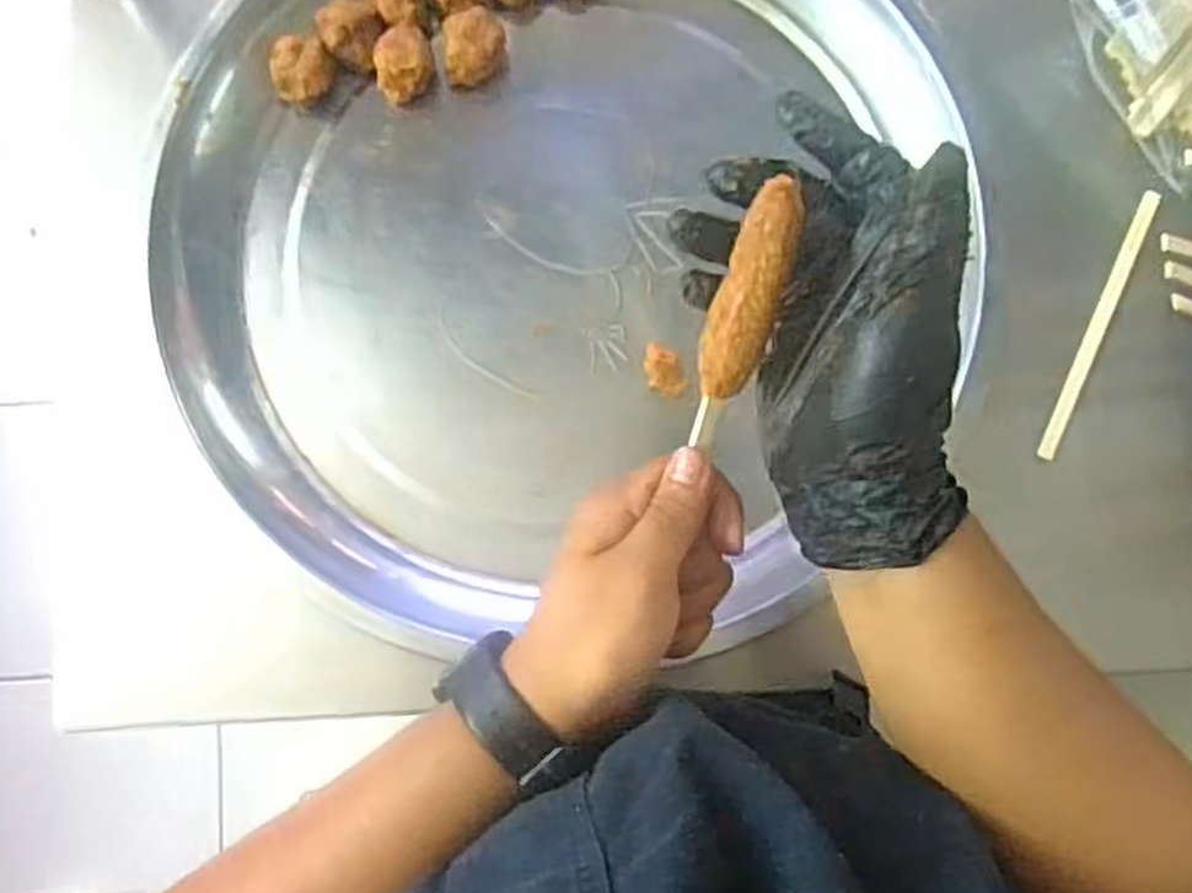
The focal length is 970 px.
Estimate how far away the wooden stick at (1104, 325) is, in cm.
57.4
